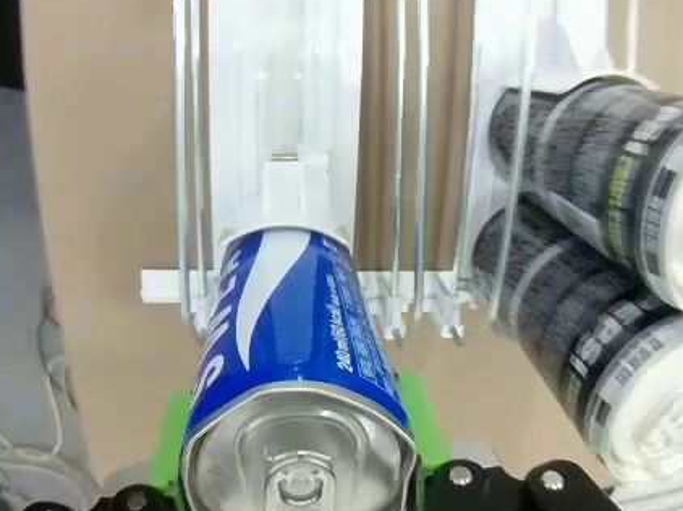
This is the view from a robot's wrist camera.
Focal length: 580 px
Operator: Estimate the distance from the camera to the point at x=575, y=405. Measure in millimetres.
Robot: Roughly 167 millimeters.
Operator: Which is at a greater distance from the camera, the blue can at x=288, y=333 or the point at x=76, y=266?
Robot: The point at x=76, y=266.
Operator: Please verify whether the lens is less than 66 millimeters from the point at x=599, y=159. Write 1 for yes and 0 for no.
Robot: 0
Operator: Estimate the depth separation of the point at x=342, y=214 relative to the point at x=585, y=185. Measure in millimetres.
Robot: Roughly 97 millimeters.
Operator: What's the camera's distance to the point at x=371, y=175? Measure in millimetres.
Robot: Roughly 265 millimeters.
Operator: Measure how far the point at x=575, y=405 and the blue can at x=288, y=333 are from each other. Measure in millimetres.
Robot: Roughly 95 millimeters.
Operator: how far away is the point at x=682, y=322 from the point at x=585, y=185
Measure in millimetres.
Robot: Roughly 50 millimeters.
Operator: How much is the distance from the point at x=342, y=214 to the point at x=599, y=159? Measure in millimetres.
Robot: Roughly 129 millimeters.
